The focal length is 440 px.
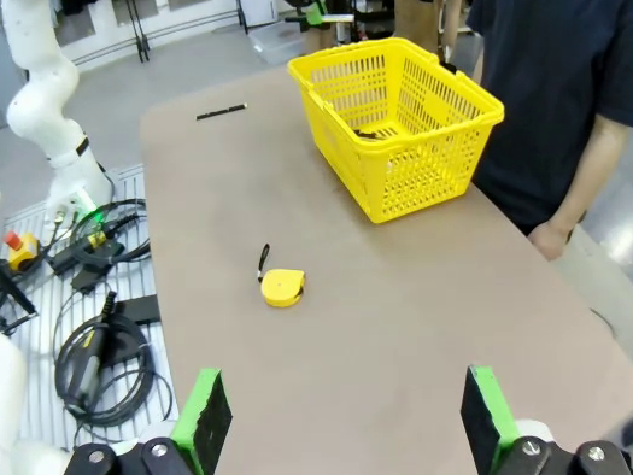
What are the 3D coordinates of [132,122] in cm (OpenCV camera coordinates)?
(-133.2, -82.4, 289.7)

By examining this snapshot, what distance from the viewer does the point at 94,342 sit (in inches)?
28.84

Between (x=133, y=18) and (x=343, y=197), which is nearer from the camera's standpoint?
(x=343, y=197)

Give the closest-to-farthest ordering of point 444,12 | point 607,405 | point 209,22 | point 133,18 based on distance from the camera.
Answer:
point 607,405 < point 444,12 < point 133,18 < point 209,22

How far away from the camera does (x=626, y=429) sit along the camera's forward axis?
1168mm

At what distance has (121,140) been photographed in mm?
2753

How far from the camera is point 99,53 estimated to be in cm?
377.4

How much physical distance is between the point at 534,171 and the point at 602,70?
0.867 ft

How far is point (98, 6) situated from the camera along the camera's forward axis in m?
3.446

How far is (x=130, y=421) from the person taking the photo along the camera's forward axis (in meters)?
0.672

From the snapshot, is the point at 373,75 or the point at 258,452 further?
the point at 373,75

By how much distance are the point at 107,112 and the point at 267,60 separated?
133.5cm

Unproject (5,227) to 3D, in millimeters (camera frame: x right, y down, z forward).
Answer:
(-947, -33, 1096)

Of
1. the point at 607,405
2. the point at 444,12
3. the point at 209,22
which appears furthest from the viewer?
the point at 209,22

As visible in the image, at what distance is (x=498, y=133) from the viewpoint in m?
0.851

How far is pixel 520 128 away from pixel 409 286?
0.423 metres

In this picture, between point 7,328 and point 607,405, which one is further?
point 7,328

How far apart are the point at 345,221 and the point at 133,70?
3.671 metres

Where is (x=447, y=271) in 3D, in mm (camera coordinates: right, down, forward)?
(201, 53, 651)

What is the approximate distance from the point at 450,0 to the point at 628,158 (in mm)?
1492

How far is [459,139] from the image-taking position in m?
0.625

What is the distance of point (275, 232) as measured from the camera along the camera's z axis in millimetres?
747

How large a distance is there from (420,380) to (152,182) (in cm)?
67.1
